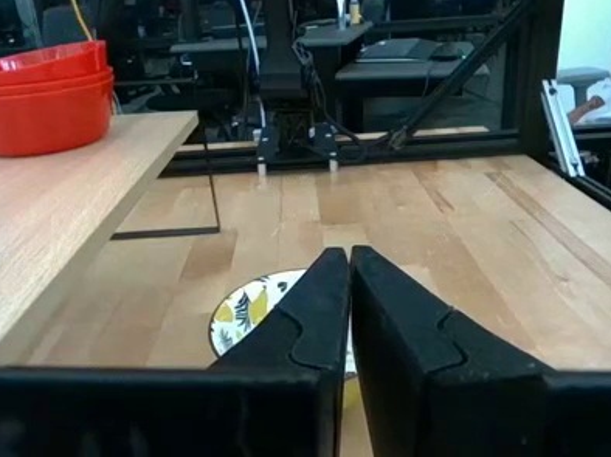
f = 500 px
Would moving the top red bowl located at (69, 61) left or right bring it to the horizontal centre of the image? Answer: right
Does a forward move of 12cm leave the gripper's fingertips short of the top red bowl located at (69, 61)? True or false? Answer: true
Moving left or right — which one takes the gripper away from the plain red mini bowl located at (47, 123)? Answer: right
